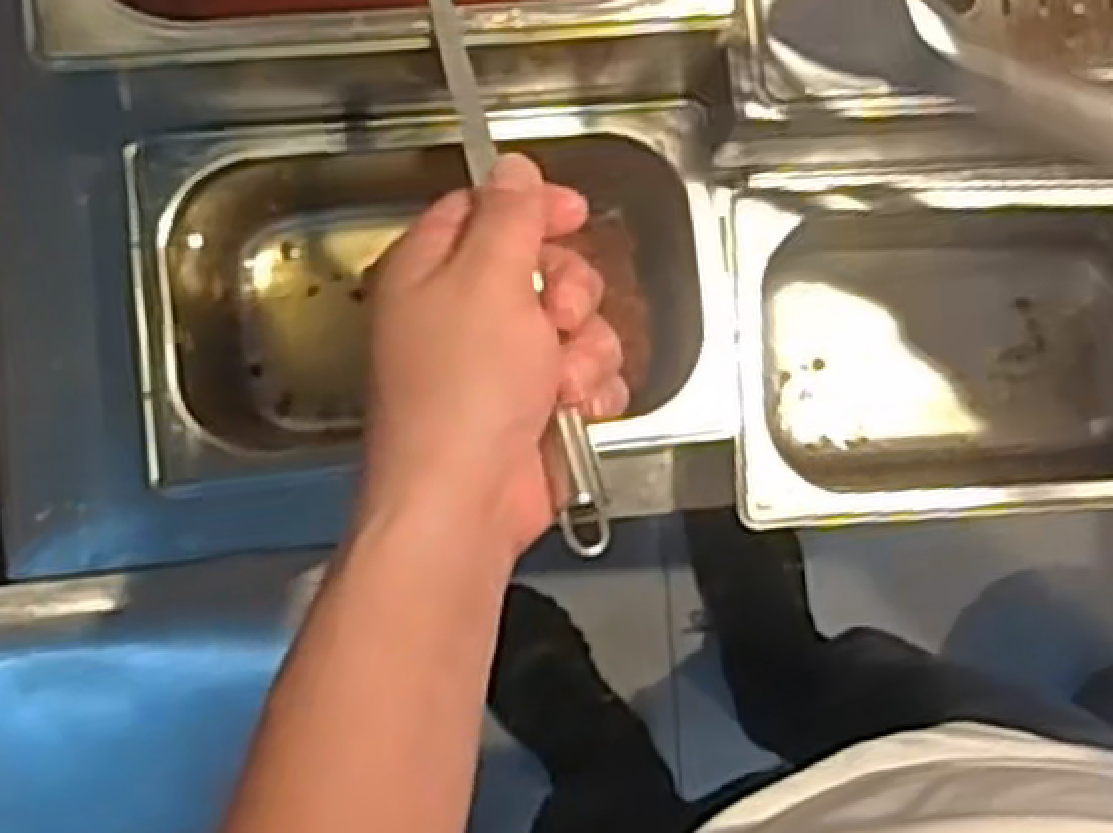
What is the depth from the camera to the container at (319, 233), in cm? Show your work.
Edges: (136, 309), (724, 271)
Physical span across the line of sight ≈ 29.9 cm
Span in the image = sqrt((724 - 136)^2 + (309 - 271)^2) = 589 px
Focal length ≈ 1400 px
Distance from the camera = focal length * physical span / span in the image = 1400 * 29.9 / 589 = 71.1 cm
